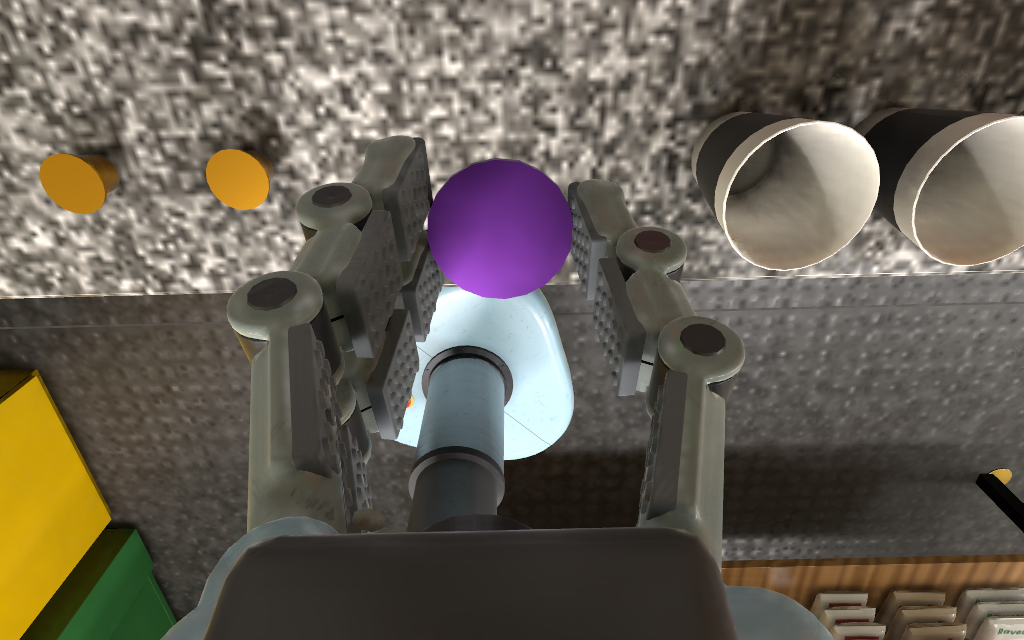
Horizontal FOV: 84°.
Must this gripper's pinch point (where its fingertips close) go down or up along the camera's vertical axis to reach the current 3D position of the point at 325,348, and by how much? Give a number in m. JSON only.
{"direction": "down", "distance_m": 0.027}

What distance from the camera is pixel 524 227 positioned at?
0.143 meters

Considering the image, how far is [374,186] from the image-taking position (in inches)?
4.61

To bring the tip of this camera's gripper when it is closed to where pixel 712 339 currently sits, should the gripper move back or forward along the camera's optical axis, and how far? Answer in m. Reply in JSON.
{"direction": "back", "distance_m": 0.044}

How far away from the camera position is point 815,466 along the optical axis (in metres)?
1.705

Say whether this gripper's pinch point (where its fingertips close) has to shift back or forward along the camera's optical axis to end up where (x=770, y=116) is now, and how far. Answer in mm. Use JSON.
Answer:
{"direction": "forward", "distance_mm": 159}

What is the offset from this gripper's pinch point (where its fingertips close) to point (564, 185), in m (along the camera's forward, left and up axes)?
(0.230, -0.037, 0.066)

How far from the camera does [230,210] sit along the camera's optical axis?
1.250 feet

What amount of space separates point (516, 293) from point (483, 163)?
0.116 ft

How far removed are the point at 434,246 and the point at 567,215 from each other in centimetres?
3.5

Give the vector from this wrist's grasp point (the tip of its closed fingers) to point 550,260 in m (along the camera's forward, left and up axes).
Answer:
(0.003, -0.013, -0.007)

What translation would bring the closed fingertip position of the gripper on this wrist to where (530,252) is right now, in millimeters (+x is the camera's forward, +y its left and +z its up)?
(2, -8, -5)

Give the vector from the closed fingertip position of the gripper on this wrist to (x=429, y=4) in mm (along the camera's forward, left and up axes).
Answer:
(179, 44, 157)

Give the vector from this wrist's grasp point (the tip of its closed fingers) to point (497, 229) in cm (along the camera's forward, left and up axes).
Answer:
(-0.1, 0.1, 0.0)

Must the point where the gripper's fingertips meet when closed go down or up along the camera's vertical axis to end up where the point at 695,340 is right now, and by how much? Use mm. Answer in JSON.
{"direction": "down", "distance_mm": 26}

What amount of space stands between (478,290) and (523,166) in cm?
3.5

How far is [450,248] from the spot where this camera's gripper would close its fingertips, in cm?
1.4

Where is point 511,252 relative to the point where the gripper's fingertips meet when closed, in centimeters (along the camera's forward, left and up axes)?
(0.2, -0.3, -0.5)

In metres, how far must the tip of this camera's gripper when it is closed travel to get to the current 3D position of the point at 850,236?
0.232

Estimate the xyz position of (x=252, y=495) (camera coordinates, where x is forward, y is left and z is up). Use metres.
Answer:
(0.072, 0.033, -0.022)
